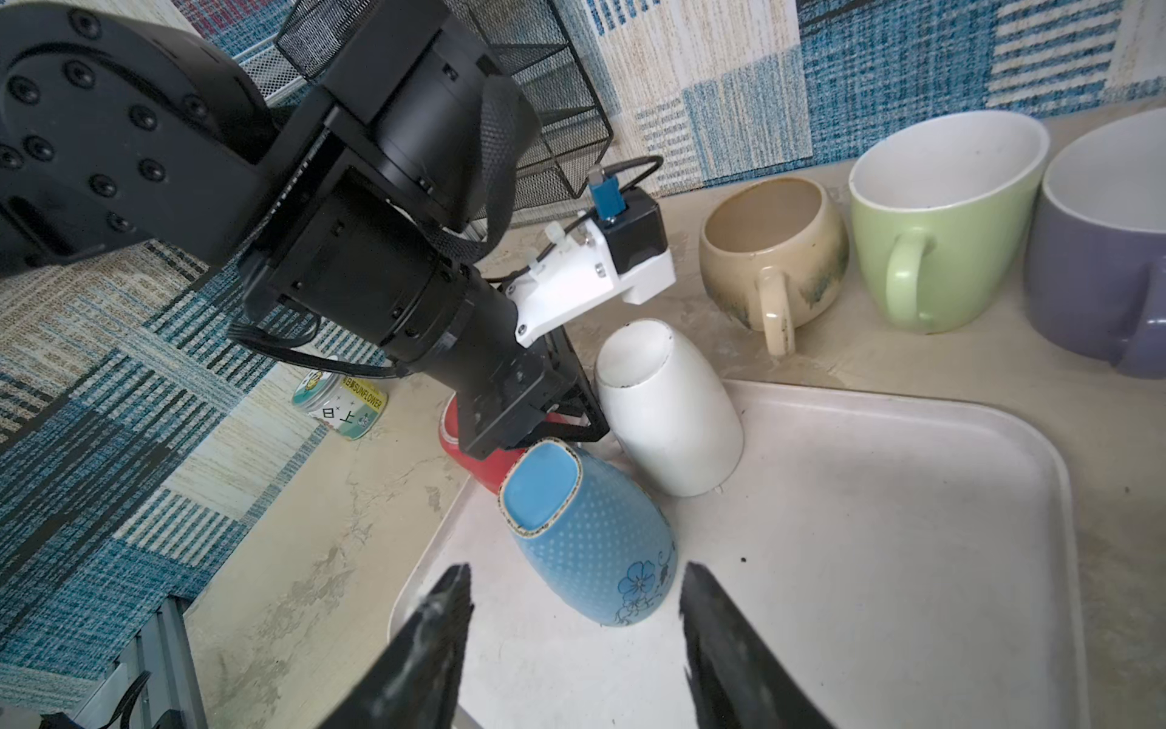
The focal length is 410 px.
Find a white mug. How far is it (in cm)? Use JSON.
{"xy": [668, 409], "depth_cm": 24.4}
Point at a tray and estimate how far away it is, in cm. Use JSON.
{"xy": [883, 505], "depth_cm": 22.9}
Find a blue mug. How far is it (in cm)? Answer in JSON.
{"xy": [593, 543], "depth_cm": 21.7}
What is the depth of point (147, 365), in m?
0.547
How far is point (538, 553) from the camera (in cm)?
21.5
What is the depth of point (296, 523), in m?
0.524
